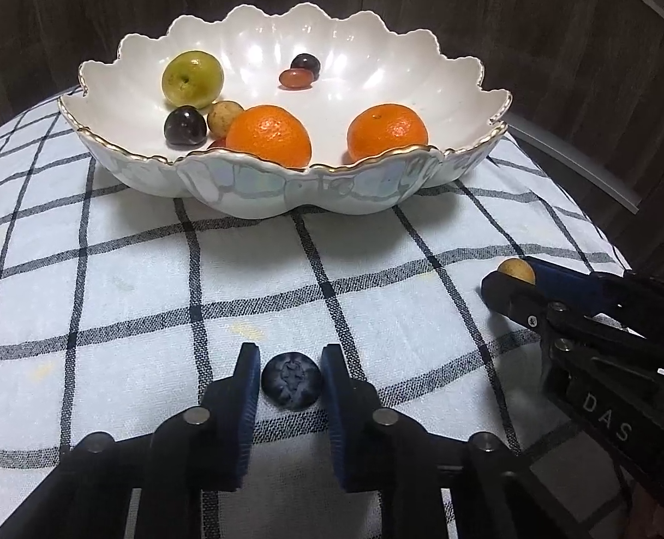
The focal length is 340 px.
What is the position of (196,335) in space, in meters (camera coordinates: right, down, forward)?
(-0.055, 0.027, 0.128)

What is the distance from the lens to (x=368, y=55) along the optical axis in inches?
10.35

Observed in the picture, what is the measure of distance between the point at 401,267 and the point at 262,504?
0.12 meters

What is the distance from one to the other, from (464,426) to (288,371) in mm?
75

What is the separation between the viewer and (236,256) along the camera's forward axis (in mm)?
155

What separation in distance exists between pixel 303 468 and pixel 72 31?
636 mm

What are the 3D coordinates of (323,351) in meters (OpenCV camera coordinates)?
(-0.003, 0.030, 0.122)

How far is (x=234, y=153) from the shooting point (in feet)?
0.30

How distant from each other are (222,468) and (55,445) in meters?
0.09

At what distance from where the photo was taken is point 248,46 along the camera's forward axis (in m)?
0.26

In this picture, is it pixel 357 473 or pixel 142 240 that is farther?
pixel 142 240

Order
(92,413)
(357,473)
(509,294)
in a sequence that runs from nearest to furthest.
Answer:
(357,473)
(92,413)
(509,294)

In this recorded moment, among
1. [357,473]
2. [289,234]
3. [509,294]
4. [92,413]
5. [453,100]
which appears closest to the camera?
[357,473]

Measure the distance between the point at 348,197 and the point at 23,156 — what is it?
278 millimetres

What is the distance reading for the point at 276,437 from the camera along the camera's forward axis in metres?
0.11

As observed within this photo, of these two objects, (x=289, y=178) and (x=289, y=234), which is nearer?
(x=289, y=178)

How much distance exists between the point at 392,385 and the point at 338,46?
292 millimetres

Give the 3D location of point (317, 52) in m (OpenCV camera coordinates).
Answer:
(-0.007, -0.205, 0.270)

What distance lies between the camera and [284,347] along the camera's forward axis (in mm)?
131

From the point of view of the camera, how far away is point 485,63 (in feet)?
1.33

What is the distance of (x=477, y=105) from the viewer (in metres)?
0.19

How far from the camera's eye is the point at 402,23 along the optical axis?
0.41m
